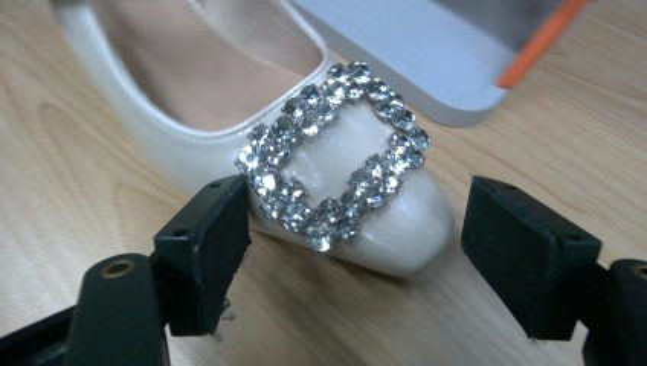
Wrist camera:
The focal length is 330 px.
Q1. Not the length, the width: how wide is the rhinestone buckle, in centimetres?
A1. Something like 4.8 cm.

Q2. Camera distance of the rhinestone buckle, in centimetres?
A2. About 8.3 cm.

